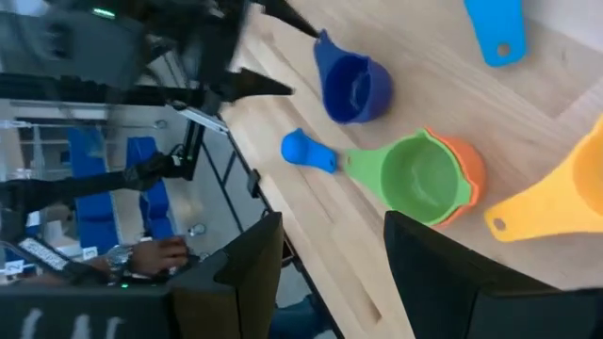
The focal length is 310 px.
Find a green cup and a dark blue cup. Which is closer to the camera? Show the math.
Green cup: at (409, 170), depth ≈ 30.5 cm
Dark blue cup: at (354, 78), depth ≈ 36.4 cm
Compare the depths: 30.5 < 36.4
Answer: green cup
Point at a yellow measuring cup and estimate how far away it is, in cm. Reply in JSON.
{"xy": [558, 207], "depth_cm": 20.1}
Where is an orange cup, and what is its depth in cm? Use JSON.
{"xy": [465, 153], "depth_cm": 25.2}
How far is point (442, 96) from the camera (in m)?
0.297
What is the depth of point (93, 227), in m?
2.914
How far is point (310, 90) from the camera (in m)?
0.452
